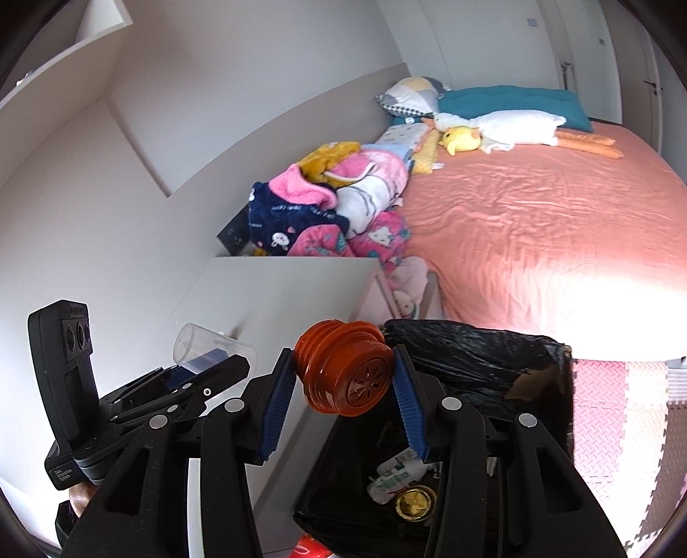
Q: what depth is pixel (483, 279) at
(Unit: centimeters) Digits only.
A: 68.8
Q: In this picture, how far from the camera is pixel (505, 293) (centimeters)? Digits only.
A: 67.2
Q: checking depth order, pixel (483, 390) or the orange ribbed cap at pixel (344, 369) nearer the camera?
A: orange ribbed cap at pixel (344, 369)
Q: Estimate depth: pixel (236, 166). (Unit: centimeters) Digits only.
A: 70.3
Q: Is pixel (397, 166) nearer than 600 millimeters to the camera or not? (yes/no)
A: no
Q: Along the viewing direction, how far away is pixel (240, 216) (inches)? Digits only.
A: 28.8
